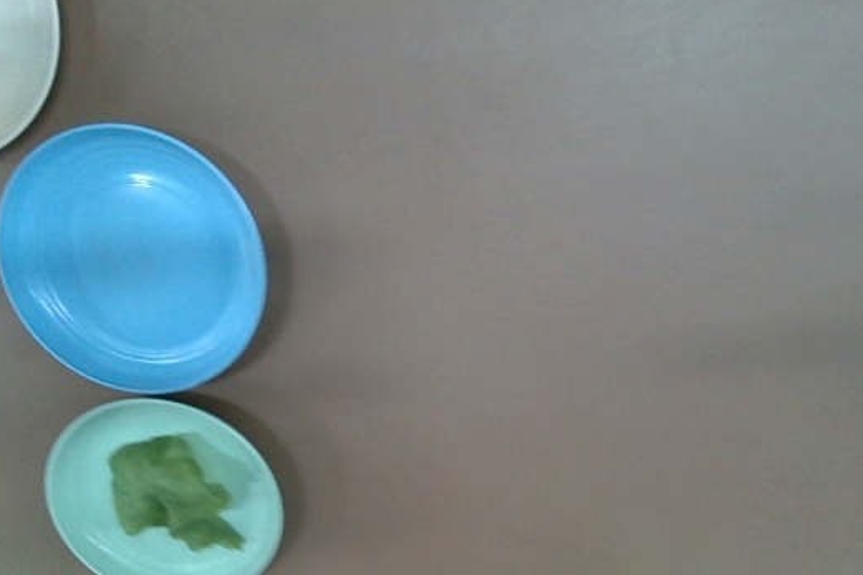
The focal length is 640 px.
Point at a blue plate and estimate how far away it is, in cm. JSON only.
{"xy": [130, 251], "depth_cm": 47.9}
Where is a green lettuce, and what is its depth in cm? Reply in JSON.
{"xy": [163, 488], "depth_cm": 51.7}
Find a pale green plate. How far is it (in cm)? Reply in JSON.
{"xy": [144, 562], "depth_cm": 56.8}
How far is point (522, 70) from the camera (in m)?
0.43
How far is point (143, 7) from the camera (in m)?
0.43
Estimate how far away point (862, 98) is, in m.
0.43
